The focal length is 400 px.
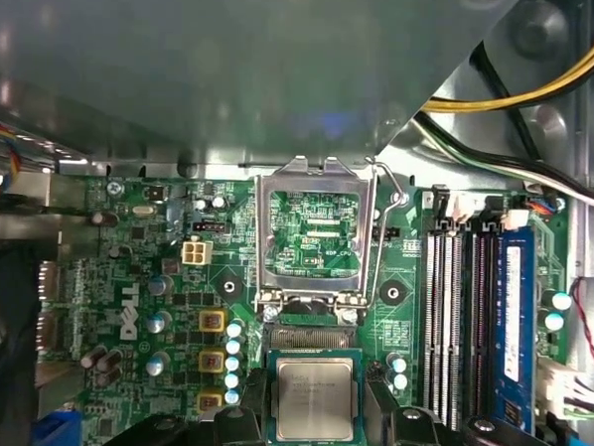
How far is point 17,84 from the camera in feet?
0.32

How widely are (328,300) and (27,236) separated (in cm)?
12.7

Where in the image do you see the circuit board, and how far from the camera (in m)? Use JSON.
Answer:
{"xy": [105, 274], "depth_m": 0.182}

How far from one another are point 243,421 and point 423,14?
0.10 meters

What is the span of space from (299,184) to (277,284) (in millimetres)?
49

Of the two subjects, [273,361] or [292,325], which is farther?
[292,325]

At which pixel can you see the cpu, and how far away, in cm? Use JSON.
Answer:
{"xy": [315, 397], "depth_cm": 15.2}

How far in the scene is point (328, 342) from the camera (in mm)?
170

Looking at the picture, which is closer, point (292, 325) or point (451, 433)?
point (451, 433)

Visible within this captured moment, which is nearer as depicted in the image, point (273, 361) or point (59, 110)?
point (59, 110)

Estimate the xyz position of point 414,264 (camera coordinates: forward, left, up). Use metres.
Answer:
(0.181, -0.054, -0.019)

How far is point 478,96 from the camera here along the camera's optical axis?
0.20 m

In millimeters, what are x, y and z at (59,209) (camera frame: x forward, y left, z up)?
(163, 100, 6)

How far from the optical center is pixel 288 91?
96mm

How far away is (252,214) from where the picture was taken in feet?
0.60

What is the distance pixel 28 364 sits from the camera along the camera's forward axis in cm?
13.0

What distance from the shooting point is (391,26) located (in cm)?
6.5

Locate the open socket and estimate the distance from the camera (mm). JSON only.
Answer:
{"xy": [313, 336], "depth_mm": 170}

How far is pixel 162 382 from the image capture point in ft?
0.59

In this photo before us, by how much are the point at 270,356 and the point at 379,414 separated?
0.05 metres
